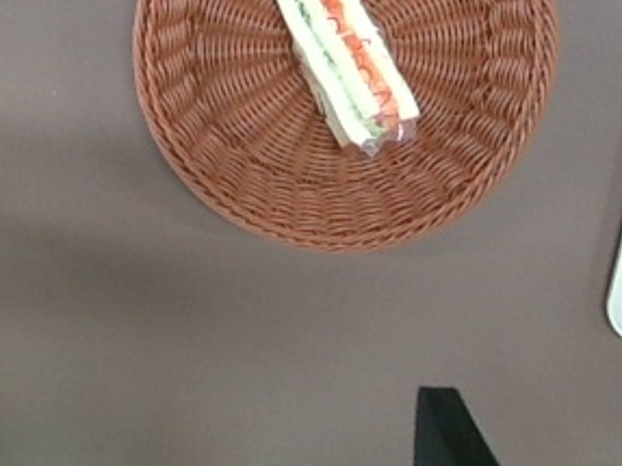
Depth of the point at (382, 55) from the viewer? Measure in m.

0.54 m, roughly.

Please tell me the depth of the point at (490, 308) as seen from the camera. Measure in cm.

It's roughly 70 cm from the lens.

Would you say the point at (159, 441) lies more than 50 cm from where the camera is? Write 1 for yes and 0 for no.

1

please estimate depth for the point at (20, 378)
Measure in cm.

Maybe 70 cm.

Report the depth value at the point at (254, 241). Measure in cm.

It's 68 cm away.

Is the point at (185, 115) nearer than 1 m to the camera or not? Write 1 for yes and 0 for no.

1

